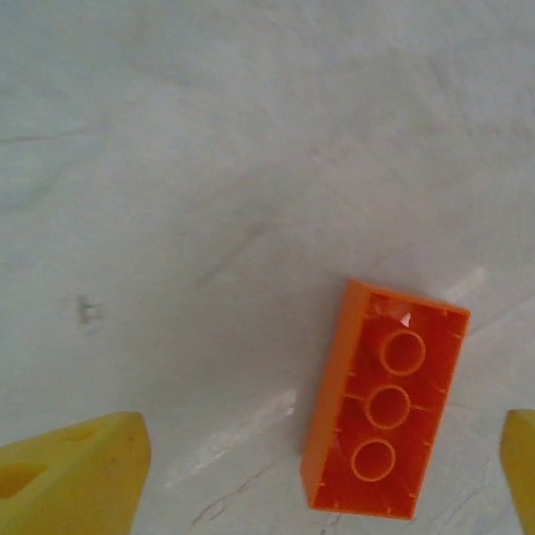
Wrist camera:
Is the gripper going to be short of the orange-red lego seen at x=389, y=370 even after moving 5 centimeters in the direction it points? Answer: Nope.
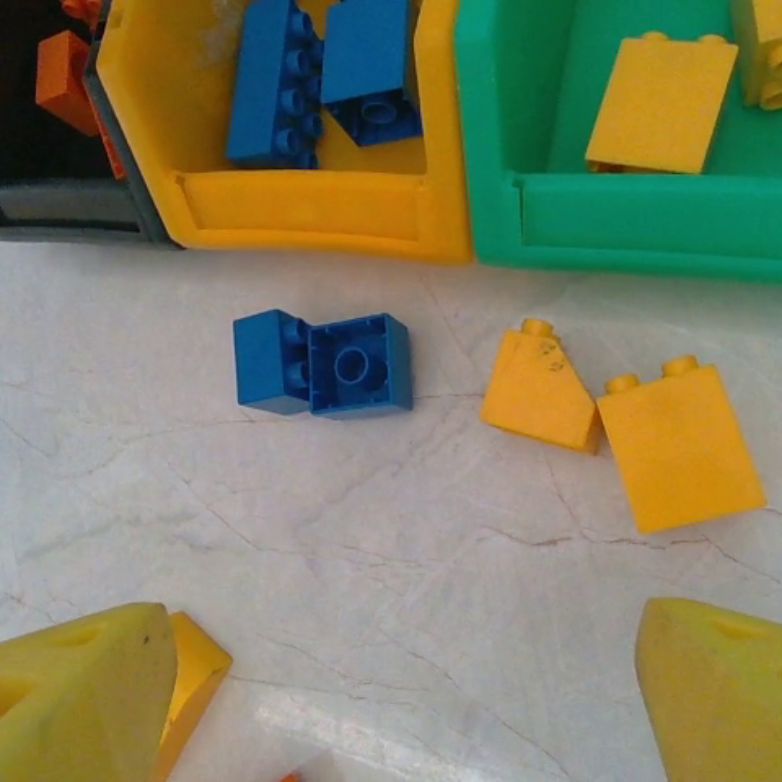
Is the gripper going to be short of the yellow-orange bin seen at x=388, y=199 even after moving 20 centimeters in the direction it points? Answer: Nope.
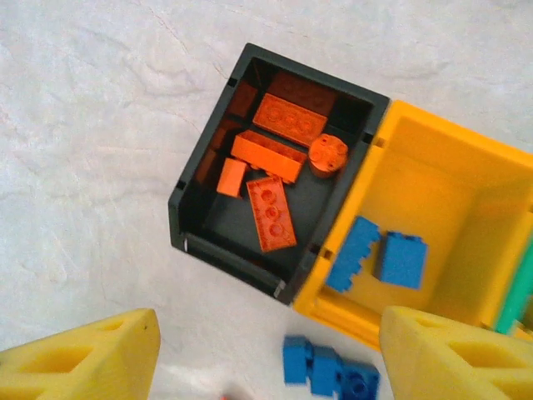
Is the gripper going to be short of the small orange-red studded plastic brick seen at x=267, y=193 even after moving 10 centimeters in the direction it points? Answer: Yep.
